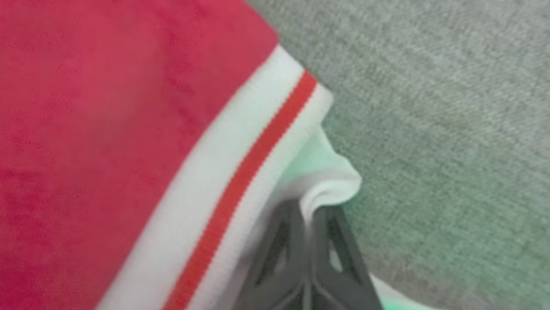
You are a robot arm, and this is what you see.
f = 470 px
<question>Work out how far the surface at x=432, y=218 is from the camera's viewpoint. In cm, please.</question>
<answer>The camera is 10.0 cm from the surface at x=432, y=218.</answer>
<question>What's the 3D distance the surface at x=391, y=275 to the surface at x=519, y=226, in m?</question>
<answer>My estimate is 0.032 m.</answer>
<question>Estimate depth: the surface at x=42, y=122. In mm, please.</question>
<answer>Its depth is about 89 mm.</answer>
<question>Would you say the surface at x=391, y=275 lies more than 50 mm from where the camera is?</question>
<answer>yes</answer>
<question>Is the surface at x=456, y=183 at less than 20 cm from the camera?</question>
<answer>yes</answer>
